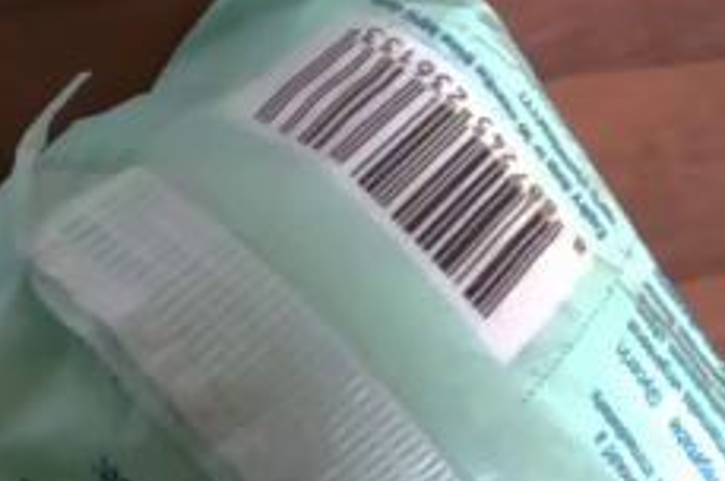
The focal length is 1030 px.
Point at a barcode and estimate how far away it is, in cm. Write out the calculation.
Position in the image: (368, 106)
Edge pixels: (312, 58), (538, 258)
Apparent span = √((538 − 312)² + (258 − 58)²) = 302 px
Physical span ≈ 2.3 cm
Depth = focal length × physical span ÷ apparent span = 1030 × 2.3 ÷ 302 = 7.8 cm
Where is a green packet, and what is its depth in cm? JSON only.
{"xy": [292, 435], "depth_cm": 7.1}
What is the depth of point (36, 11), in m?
0.090
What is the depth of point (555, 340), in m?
0.080
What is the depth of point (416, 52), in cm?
8.0
